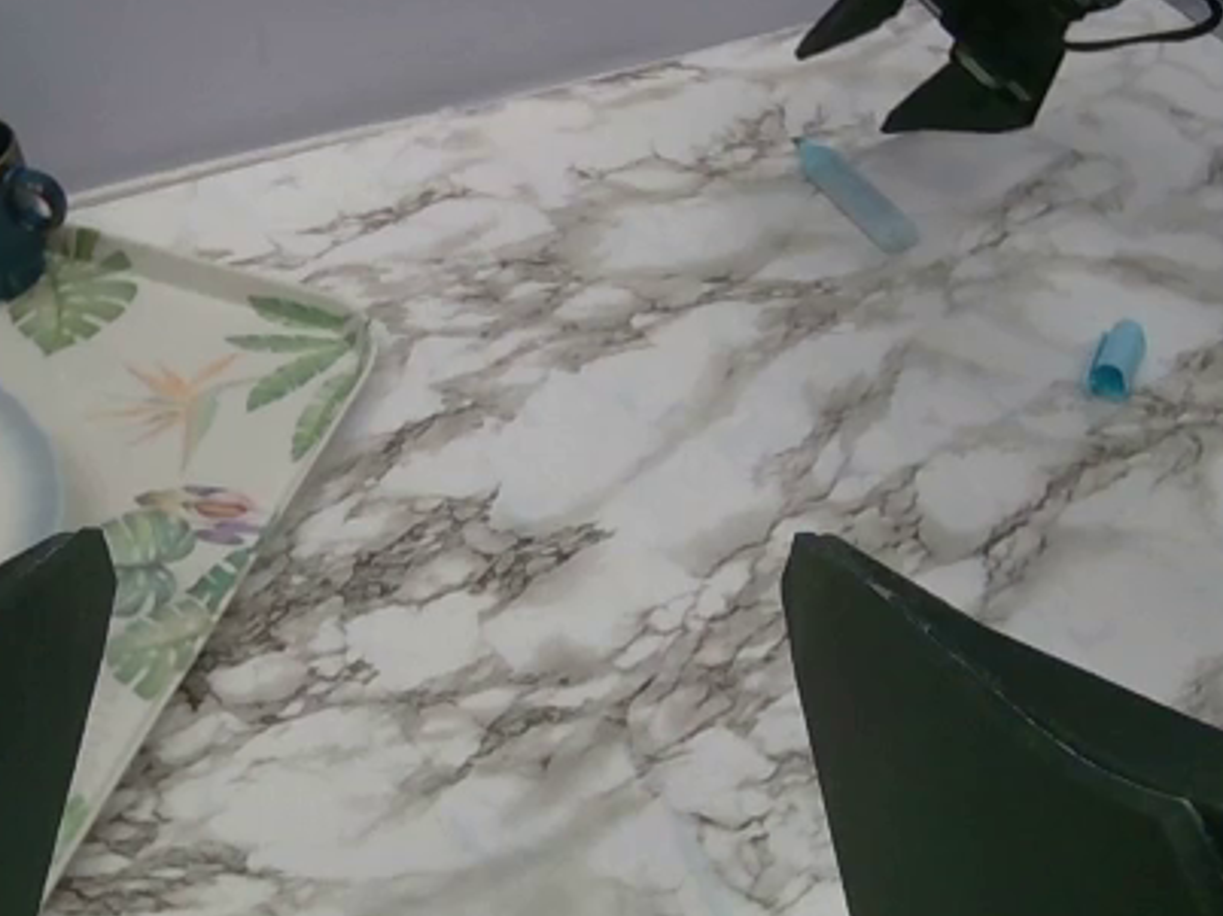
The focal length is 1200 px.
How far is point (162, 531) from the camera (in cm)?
53.5
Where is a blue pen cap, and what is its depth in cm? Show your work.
Pixel: (1121, 348)
Edges: (1104, 397), (1130, 319)
Apparent span = sqrt((1130 - 1104)**2 + (397 - 319)**2) = 82 px
Real span ~ 4.2 cm
Distance from the camera = focal length * real span / apparent span = 1200 * 4.2 / 82 = 61.5 cm
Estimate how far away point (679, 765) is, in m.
0.47
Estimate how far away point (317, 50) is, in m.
0.70
